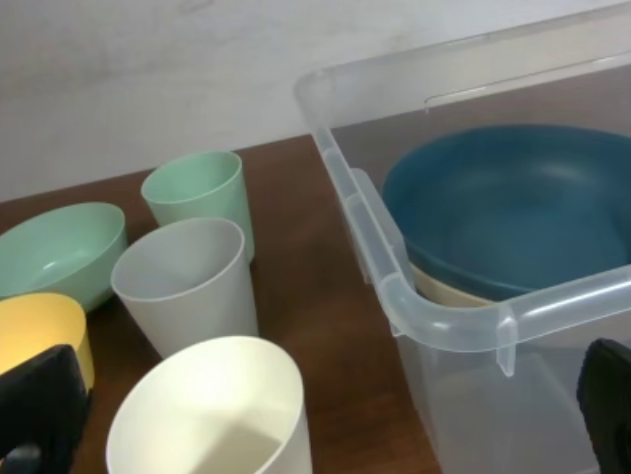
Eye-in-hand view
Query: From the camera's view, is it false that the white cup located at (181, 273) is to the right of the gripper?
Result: yes
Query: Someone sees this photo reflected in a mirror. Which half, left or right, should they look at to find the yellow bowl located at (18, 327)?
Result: right
